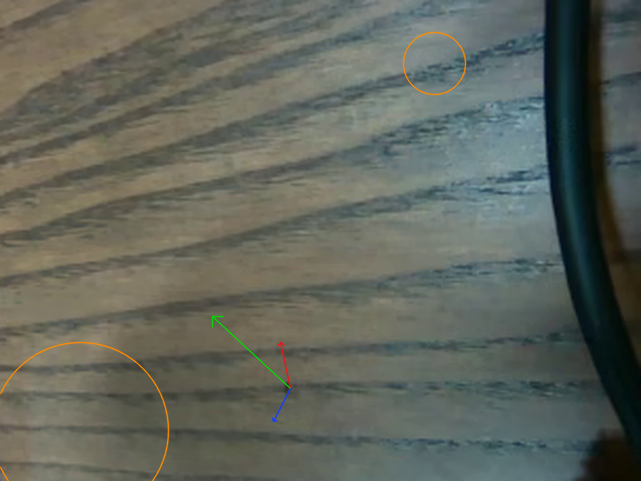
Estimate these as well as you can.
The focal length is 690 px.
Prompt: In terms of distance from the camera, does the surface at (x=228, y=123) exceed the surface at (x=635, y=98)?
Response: yes

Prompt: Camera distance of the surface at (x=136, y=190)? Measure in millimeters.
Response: Roughly 116 millimetres.

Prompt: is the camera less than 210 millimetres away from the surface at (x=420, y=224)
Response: yes

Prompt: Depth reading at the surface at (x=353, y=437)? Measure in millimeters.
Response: Depth: 110 millimetres.

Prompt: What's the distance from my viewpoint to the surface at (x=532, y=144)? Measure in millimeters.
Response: 92 millimetres or so.

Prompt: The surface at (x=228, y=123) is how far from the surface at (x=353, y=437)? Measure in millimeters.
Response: Best guess: 54 millimetres.

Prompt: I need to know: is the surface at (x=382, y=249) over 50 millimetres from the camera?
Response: yes

